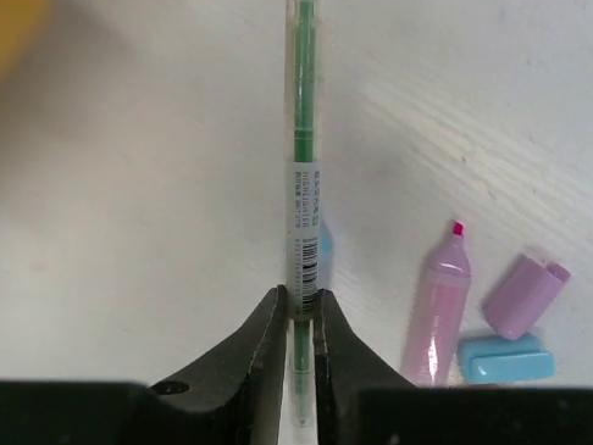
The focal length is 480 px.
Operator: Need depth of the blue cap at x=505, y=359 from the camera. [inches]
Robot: That's 9.4 inches.
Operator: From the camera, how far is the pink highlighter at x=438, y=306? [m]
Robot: Looks like 0.248 metres.
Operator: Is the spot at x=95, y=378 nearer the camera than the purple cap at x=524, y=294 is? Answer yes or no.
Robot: No
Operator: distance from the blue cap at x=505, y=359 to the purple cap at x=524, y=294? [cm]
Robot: Just about 3.6 centimetres.
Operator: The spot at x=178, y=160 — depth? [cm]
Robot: Depth: 27.2 centimetres.
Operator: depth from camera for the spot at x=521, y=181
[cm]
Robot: Maybe 23.8 centimetres.
